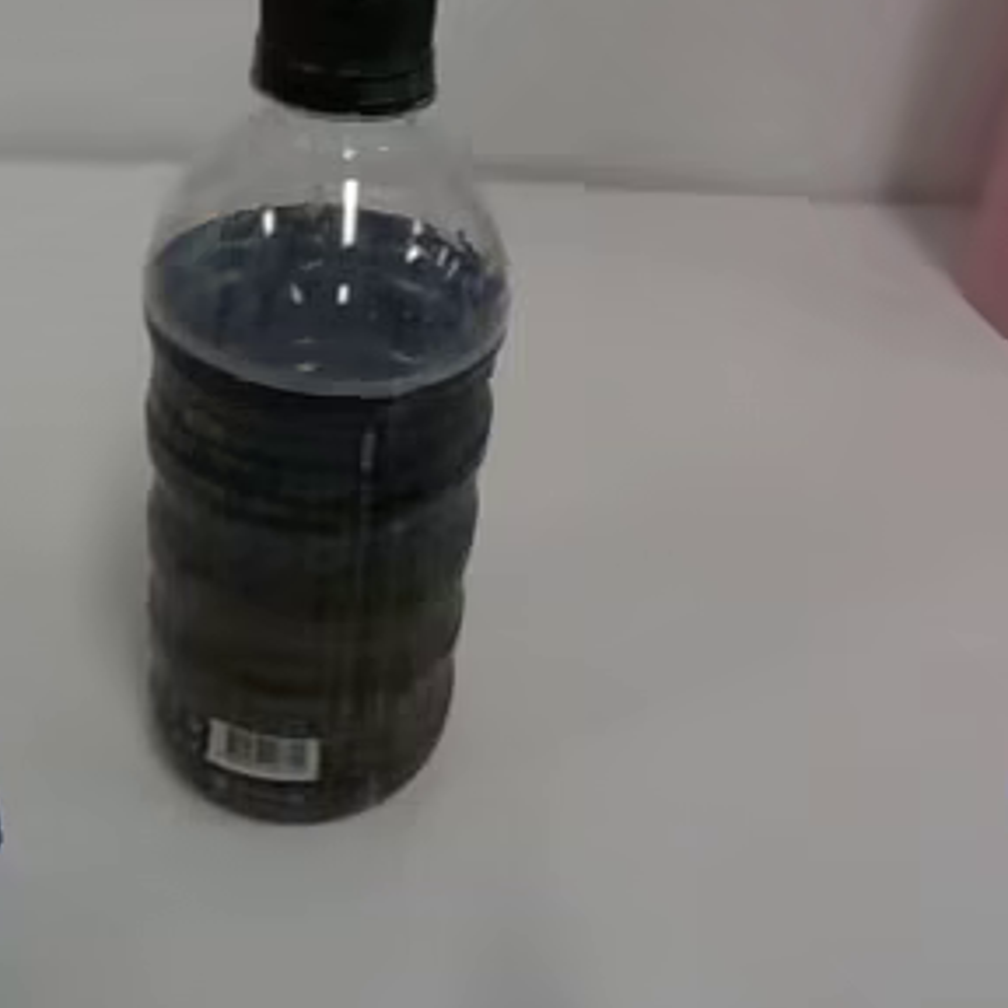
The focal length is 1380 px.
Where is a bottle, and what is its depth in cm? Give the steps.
Location: (327, 327)
Endpoints: (152, 379), (491, 379)
Span in pixels = 491 - 152 = 339 px
Physical span: about 6.3 cm
Distance from the camera = focal length * physical span / span in pixels = 1380 * 6.3 / 339 = 25.6 cm
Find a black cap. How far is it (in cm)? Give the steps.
Location: (327, 22)
Endpoints: (262, 21), (433, 27)
Span in pixels = sqrt((433 - 262)^2 + (27 - 21)^2) = 171 px
Physical span: about 2.9 cm
Distance from the camera = focal length * physical span / span in pixels = 1380 * 2.9 / 171 = 23.4 cm
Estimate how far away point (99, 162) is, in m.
0.551
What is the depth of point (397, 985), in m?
0.264
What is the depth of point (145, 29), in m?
0.523
